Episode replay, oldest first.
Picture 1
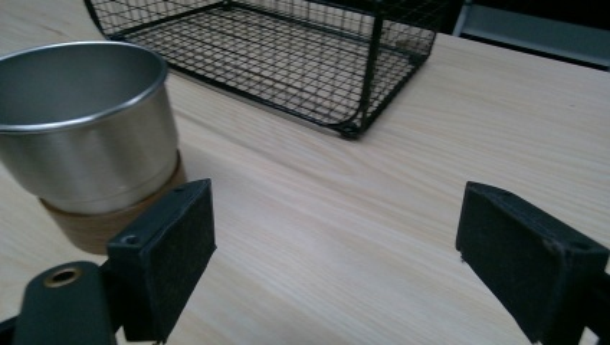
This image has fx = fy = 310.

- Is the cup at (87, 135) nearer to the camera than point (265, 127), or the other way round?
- the cup at (87, 135)
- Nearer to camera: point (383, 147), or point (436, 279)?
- point (436, 279)
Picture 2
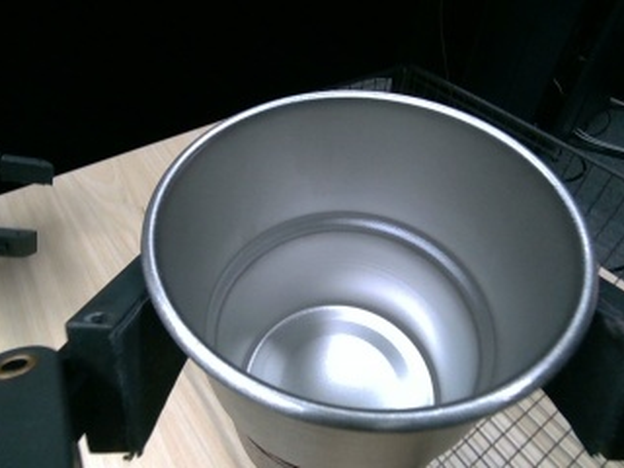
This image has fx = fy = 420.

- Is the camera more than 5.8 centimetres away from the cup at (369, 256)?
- yep
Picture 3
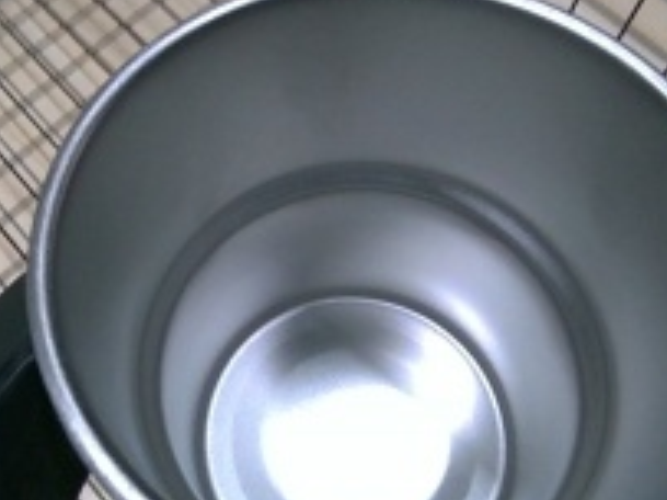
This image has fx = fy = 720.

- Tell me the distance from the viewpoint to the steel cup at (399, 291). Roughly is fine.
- 12 centimetres
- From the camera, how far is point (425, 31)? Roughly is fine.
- 9 centimetres
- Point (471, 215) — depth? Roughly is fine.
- 11 centimetres
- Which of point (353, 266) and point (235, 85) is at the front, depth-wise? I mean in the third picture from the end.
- point (353, 266)
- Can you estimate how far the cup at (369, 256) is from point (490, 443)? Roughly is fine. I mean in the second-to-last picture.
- 26 centimetres
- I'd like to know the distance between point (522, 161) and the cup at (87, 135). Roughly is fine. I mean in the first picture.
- 28 centimetres
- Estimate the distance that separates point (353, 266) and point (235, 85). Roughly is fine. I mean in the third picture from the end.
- 21 centimetres
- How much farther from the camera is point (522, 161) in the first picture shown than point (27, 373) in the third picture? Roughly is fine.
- 17 centimetres
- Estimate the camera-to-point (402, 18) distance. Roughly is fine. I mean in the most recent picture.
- 9 centimetres
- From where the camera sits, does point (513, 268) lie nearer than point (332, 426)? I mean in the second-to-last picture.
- nope
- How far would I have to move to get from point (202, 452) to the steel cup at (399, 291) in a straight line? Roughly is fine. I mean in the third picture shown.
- 4 centimetres
